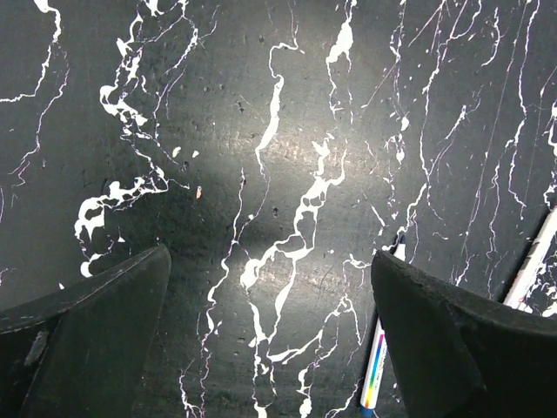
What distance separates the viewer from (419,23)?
8.98 inches

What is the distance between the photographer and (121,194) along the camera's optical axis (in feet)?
0.688

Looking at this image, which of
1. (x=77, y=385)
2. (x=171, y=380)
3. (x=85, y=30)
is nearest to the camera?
(x=77, y=385)

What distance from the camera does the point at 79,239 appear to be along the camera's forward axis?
20.9 cm

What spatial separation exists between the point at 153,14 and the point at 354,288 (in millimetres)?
219

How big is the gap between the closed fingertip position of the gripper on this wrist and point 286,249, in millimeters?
83

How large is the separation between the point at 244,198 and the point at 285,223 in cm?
3.2

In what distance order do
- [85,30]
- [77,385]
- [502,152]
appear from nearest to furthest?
[77,385] < [85,30] < [502,152]

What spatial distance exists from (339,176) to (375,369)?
0.140m

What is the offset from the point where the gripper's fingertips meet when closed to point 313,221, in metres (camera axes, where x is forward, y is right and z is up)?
(0.083, 0.030, 0.012)

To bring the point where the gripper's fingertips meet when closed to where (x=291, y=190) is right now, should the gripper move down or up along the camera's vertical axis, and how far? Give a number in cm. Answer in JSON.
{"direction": "up", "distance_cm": 3.3}

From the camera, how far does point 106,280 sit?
104 mm

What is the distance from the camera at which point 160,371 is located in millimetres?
226

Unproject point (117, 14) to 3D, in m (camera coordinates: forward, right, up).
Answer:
(0.198, -0.091, 0.115)

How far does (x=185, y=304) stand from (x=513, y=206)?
251mm

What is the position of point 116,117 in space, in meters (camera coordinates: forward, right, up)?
(0.204, -0.094, 0.056)

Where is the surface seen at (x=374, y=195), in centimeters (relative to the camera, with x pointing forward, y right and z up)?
(23.7, 7.1, 1.1)

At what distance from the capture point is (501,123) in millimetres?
247

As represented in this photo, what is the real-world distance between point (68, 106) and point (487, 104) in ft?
0.916

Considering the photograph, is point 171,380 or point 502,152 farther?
point 502,152

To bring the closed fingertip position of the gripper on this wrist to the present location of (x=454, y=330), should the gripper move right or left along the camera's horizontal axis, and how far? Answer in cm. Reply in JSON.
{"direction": "right", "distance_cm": 4.5}

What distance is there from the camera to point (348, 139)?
0.229 metres

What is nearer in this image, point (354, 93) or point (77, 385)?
point (77, 385)

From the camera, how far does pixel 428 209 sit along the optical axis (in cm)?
24.5

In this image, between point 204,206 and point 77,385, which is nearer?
point 77,385

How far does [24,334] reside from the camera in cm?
6.5

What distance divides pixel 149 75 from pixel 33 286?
0.148 m
